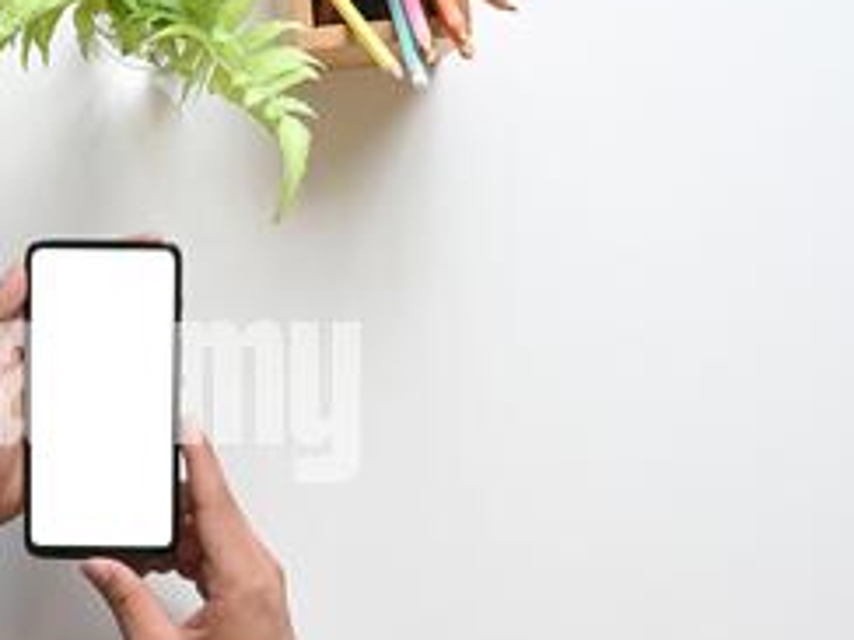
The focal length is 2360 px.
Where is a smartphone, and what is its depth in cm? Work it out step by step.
Pixel: (103, 400)
Opposite edges: (99, 554), (106, 243)
Span in the image = sqrt((106 - 99)**2 + (554 - 243)**2) = 311 px
True span ~ 15.6 cm
Distance from the camera = focal length * true span / span in the image = 2360 * 15.6 / 311 = 118.4 cm
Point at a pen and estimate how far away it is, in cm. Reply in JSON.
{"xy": [404, 33], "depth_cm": 118.0}
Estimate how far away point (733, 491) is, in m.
1.267
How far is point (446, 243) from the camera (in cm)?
126.0
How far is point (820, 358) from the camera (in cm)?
126.9
